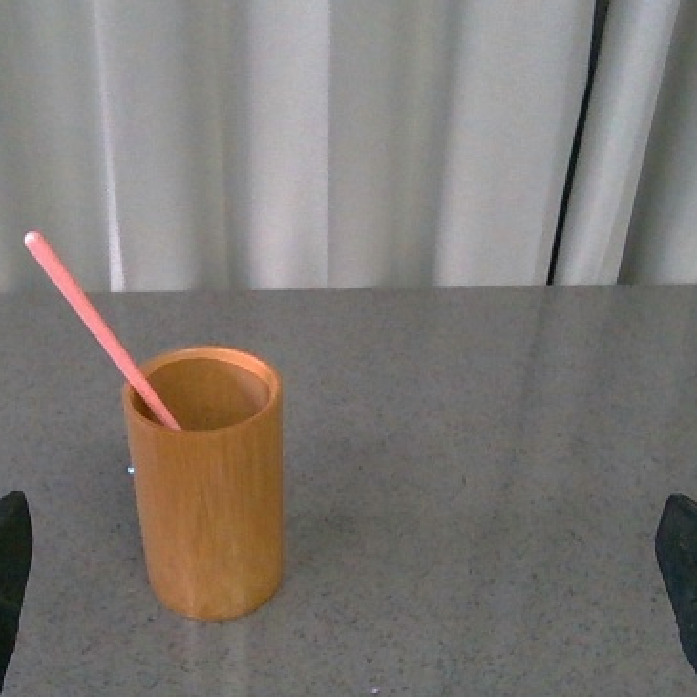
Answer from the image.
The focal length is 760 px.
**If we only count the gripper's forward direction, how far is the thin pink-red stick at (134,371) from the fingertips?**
about 9.4 inches

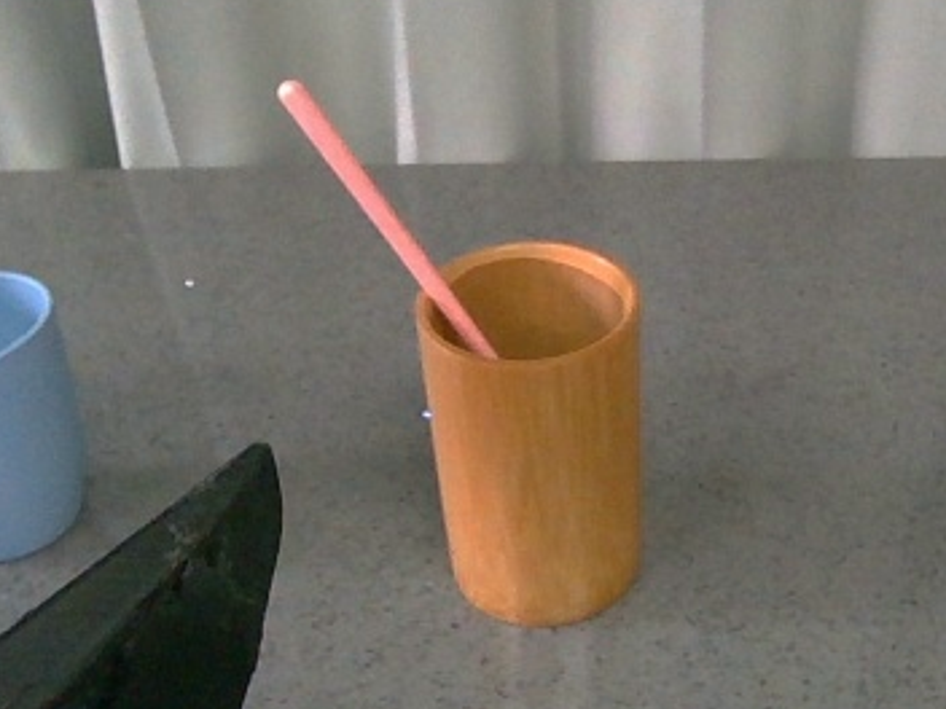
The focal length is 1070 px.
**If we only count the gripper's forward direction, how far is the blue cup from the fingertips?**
about 9.4 inches

